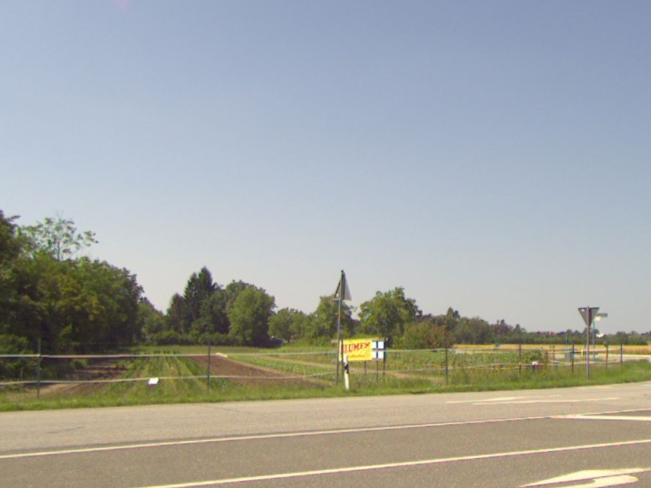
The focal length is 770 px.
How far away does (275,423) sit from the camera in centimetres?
1081

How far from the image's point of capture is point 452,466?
768cm

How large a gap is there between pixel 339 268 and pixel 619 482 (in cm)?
1443

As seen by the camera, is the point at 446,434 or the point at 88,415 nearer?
the point at 446,434

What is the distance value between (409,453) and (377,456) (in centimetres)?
46

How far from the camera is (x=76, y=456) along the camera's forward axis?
7.95m

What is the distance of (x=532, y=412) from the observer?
40.7 feet

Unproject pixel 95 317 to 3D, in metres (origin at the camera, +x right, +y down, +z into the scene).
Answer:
(-21.81, 6.72, 74.29)

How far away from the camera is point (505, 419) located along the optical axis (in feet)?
38.4

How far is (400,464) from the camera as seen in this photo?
7.75 meters

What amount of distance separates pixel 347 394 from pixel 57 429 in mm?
8306

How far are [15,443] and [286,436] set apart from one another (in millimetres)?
3139

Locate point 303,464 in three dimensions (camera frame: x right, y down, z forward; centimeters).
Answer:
(-22, 217, 775)

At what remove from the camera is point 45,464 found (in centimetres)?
759

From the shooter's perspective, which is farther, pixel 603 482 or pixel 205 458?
pixel 205 458

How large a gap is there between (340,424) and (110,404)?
20.5 feet

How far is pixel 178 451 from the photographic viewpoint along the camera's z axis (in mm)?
8447

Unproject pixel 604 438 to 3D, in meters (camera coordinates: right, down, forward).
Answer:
(3.63, 2.43, 9.73)

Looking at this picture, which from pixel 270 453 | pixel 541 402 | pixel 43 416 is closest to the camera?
pixel 270 453

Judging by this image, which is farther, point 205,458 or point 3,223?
point 3,223

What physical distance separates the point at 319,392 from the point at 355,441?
31.4 ft

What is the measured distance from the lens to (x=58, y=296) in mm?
72745

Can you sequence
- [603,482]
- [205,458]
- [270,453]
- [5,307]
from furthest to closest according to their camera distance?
[5,307] → [270,453] → [205,458] → [603,482]
